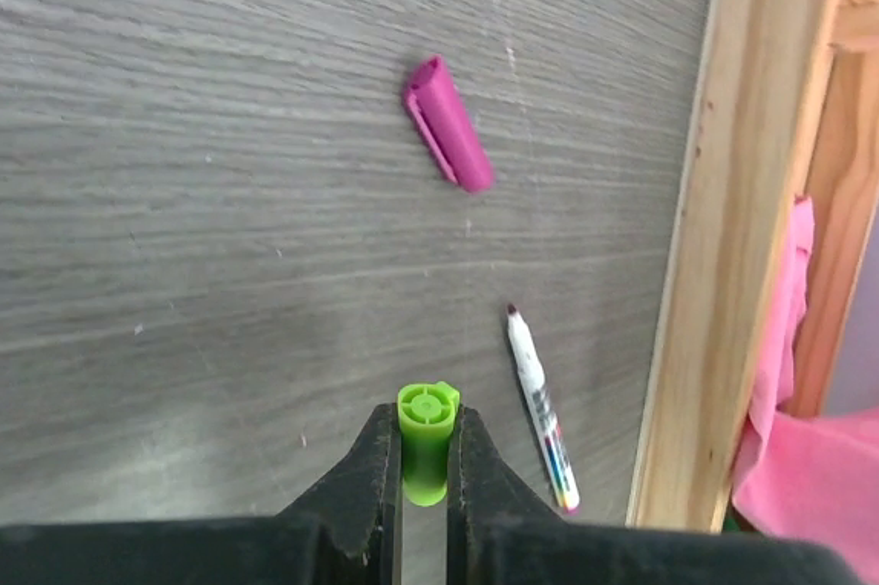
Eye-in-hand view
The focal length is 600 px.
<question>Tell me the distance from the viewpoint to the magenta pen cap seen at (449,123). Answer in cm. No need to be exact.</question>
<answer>17 cm</answer>
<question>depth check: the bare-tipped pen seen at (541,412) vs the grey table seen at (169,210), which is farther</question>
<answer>The bare-tipped pen</answer>
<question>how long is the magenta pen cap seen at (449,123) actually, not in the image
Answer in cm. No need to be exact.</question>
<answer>4 cm</answer>
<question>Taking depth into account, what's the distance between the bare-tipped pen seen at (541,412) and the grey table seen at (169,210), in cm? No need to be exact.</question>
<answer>17 cm</answer>
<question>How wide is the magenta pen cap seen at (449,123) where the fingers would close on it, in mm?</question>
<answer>14 mm</answer>
